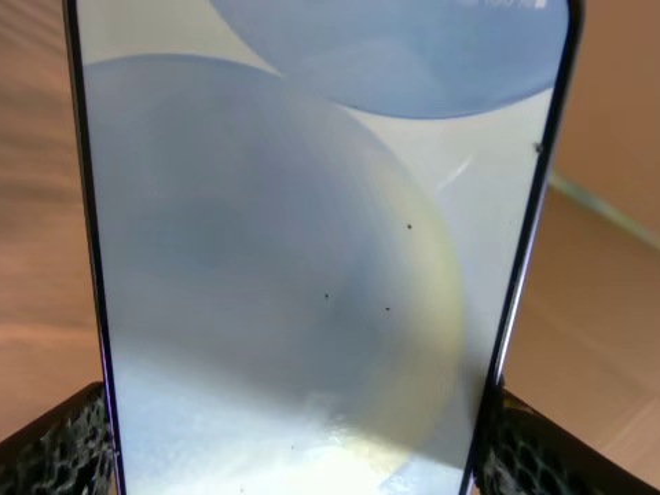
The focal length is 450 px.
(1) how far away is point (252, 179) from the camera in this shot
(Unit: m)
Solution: 0.074 m
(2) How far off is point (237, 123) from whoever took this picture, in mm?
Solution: 71 mm
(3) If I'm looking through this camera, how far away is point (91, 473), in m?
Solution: 0.080 m
